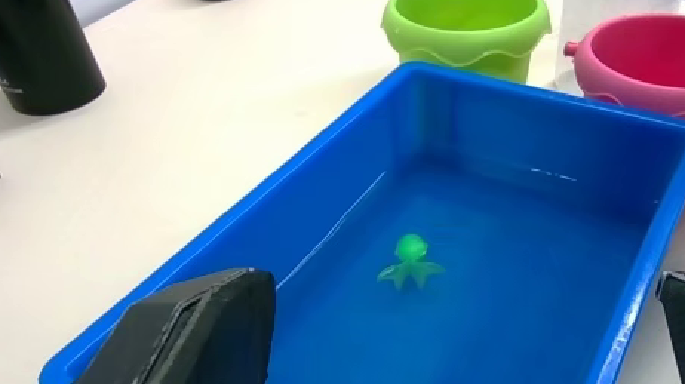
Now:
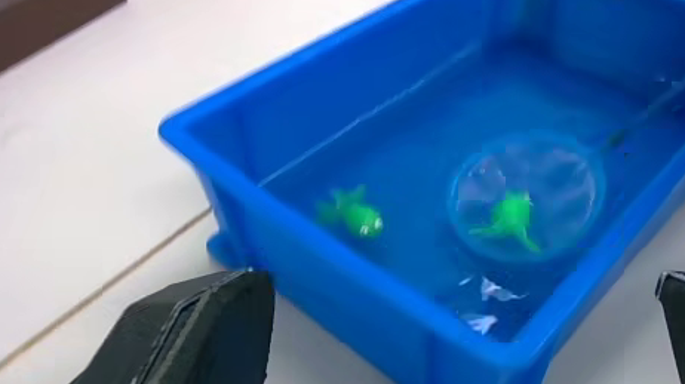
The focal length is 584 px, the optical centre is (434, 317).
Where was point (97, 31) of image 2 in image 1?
out of view
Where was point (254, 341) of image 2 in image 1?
on the gripper
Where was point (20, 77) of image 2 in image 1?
out of view
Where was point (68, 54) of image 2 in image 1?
out of view
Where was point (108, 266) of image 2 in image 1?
out of view
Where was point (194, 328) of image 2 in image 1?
on the gripper
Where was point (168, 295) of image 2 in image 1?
on the gripper
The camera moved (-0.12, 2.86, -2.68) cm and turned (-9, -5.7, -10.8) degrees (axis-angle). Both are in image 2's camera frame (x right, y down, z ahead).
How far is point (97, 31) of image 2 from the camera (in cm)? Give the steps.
Same point in image 1: out of view, so can't triangulate
Estimated depth ≈ 42.7 cm
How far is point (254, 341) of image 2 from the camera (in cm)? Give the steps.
Same point in image 1: it moves with the camera, so can't triangulate
Estimated depth ≈ 8.5 cm
